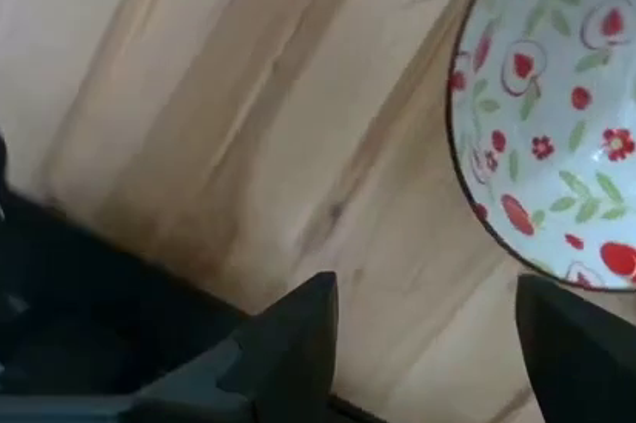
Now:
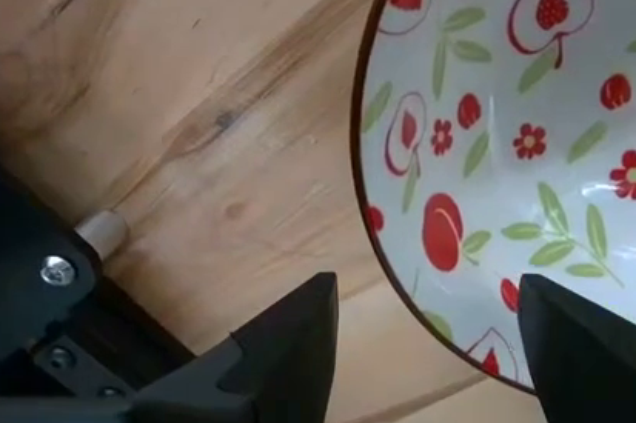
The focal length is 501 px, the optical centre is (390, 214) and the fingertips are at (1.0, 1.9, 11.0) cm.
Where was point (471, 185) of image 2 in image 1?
[519, 185]
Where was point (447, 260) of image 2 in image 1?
[528, 230]
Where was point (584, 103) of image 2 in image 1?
[565, 112]
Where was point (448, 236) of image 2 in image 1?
[521, 217]
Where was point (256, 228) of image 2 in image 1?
[377, 280]
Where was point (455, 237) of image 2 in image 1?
[525, 217]
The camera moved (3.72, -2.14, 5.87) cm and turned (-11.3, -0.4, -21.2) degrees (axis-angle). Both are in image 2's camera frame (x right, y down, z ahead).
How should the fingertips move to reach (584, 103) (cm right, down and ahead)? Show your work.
Match in image 1: (565, 112)
Lens distortion: small
Without the rotation = (565, 112) rotated by (11.3, 0.4, 21.2) degrees = (622, 82)
Disparity in x = 622 - 584 = 38 px
Pixels from centre = 622 - 390 = 232 px
Depth = (focal length · move right - pixels from centre · move ahead) / disparity = (501 · 3.72 - 232 · 5.87) / 38 = (1863.72 - 1361.84) / 38 = 501.88 / 38 = 13.2 cm
Right of the camera = (x - centre x) · depth / focal length = (584 - 390) · 13.2 / 501 = 5.1 cm
Down from the camera = (y - centre y) · depth / focal length = (103 - 214) · 13.2 / 501 = -2.9 cm
From the fingertips = (right, down, depth) - fingertips = (5.1, -2.9, 13.2) - (1.0, 1.9, 11.0) = (4.1, -4.8, 2.2) cm
If I closed now, would that point be between the fingertips? no
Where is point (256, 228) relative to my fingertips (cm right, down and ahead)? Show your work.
Match in image 1: (377, 280)
Lens distortion: small
Without the rotation = (377, 280) rotated by (11.3, 0.4, 21.2) degrees = (376, 175)
Disparity in x = 376 - 256 = 120 px
Pixels from centre = 376 - 390 = -14 px
Depth = (focal length · move right - pixels from centre · move ahead) / disparity = (501 · 3.72 - (-14) · 5.87) / 120 = (1863.72 - (-82.18)) / 120 = 1945.9 / 120 = 16.2 cm
Right of the camera = (x - centre x) · depth / focal length = (256 - 390) · 16.2 / 501 = -4.3 cm
Down from the camera = (y - centre y) · depth / focal length = (228 - 214) · 16.2 / 501 = 0.5 cm
From the fingertips = (right, down, depth) - fingertips = (-4.3, 0.5, 16.2) - (1.0, 1.9, 11.0) = (-5.3, -1.4, 5.2) cm
If I closed now, would that point be between the fingertips? no
